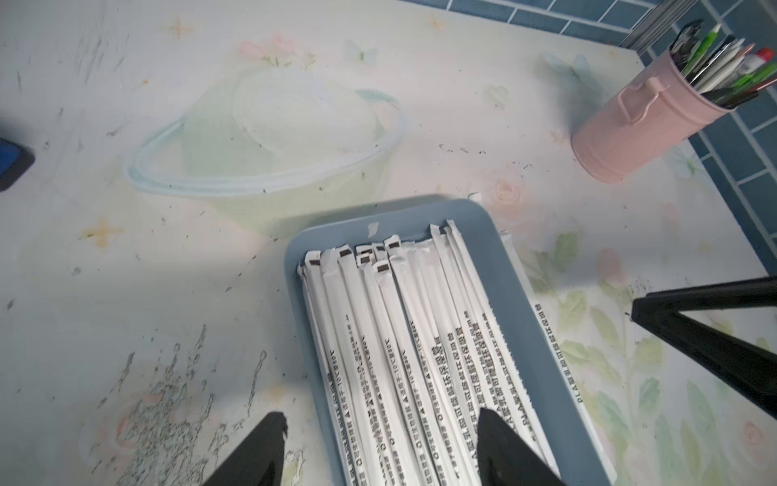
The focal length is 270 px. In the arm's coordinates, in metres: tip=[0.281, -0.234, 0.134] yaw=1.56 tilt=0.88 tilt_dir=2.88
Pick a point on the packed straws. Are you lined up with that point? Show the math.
Packed straws: pixel (400, 357)
Where the gripper would land if lowered vertically: (336, 394)
Error right in the image: about 0.050 m
Error up in the image: about 0.024 m
Image right, in the arm's axes = (cos(yaw), sin(yaw)) = (cos(1.56), sin(1.56)) = (0.011, 1.000)
Image up, in the arm's axes = (-sin(yaw), cos(yaw)) = (-1.000, 0.011)
Move = error right * image right + error up * image up = 0.050 * (0.011, 1.000) + 0.024 * (-1.000, 0.011) = (-0.023, 0.050) m
Goal = tip + move = (0.281, -0.234) + (-0.023, 0.050) = (0.258, -0.184) m
Length of the move = sqrt((-0.023)^2 + 0.050^2) = 0.055 m
Lined up (within 0.02 m)? 0.055 >= 0.02, so no
